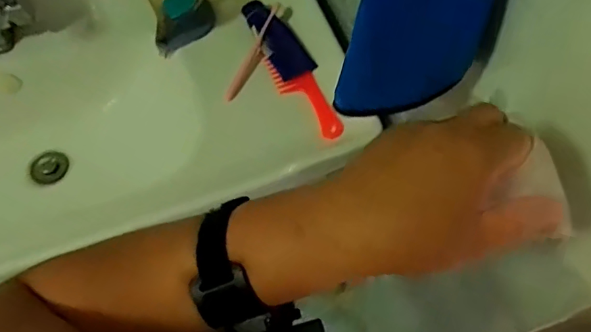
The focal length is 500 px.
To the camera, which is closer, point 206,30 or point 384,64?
point 384,64

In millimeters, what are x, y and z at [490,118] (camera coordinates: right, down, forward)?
(119, -29, 296)

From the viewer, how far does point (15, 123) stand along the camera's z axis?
2.774ft

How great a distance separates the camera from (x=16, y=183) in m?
0.856

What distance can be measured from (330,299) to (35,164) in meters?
0.754

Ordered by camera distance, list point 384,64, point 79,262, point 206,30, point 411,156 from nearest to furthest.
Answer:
point 411,156, point 79,262, point 384,64, point 206,30

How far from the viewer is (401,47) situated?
42.9cm

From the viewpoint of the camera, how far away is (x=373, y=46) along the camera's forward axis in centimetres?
43.1

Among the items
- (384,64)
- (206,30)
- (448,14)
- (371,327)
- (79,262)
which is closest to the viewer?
(79,262)

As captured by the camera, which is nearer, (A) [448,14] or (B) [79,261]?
(B) [79,261]

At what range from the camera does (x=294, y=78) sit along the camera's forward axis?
2.569 feet

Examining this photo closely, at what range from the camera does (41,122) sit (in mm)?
864

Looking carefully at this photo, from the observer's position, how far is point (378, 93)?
46.8 centimetres

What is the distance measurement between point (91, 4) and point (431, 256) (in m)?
0.745

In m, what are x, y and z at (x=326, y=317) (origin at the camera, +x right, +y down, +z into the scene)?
(0.081, 0.387, 1.274)

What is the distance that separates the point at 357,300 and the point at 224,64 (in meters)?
0.730

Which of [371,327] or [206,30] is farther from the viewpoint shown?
[371,327]

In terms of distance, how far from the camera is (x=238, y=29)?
0.847 m

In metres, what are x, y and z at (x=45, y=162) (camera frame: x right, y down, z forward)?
(-0.428, -0.006, 0.875)

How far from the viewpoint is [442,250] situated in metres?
0.276

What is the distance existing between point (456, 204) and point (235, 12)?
68.0cm

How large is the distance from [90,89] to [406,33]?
2.095ft

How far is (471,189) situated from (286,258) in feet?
0.356
